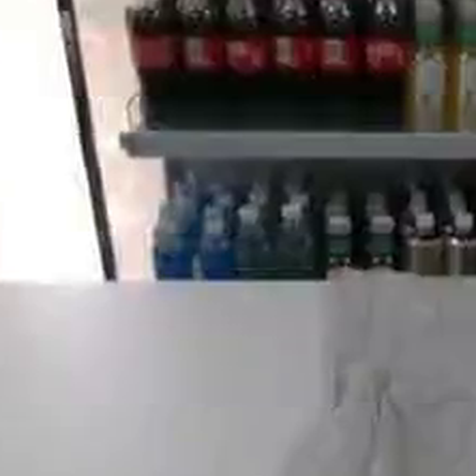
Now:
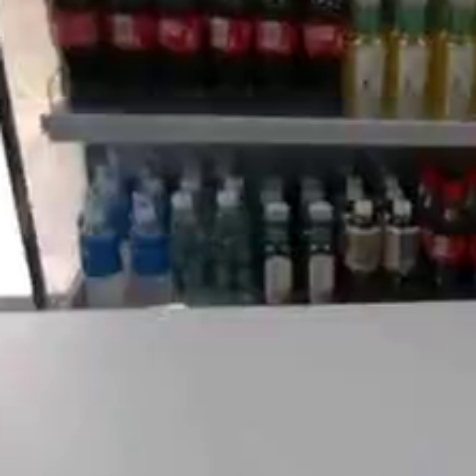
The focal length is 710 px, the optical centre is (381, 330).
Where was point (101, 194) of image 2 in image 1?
[177, 208]
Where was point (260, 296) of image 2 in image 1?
hidden
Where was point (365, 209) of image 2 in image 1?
[427, 221]
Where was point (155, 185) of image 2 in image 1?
[226, 199]
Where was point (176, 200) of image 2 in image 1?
[244, 213]
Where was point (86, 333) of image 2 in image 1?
[101, 303]
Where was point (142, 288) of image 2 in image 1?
hidden
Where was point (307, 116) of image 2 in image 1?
[368, 131]
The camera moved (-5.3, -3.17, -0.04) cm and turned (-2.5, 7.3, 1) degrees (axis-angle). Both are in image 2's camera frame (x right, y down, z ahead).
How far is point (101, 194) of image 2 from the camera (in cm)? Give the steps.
Same point in image 1: (177, 208)
Lens distortion: small
Without the rotation = (177, 208) rotated by (2.5, -7.3, -1) degrees = (70, 174)
Disparity in x = 70 - 101 = -31 px
Pixels from centre = 70 - 381 = -311 px
Depth = (focal length * move right - pixels from centre * move ahead) / disparity = (710 * (-5.3) - (-311) * (-0.04)) / (-31) = (-3763 - 12.44) / (-31) = -3775.44 / (-31) = 121.8 cm
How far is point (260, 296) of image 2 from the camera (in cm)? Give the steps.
Same point in image 1: hidden, so can't triangulate
Depth ≈ 124.4 cm
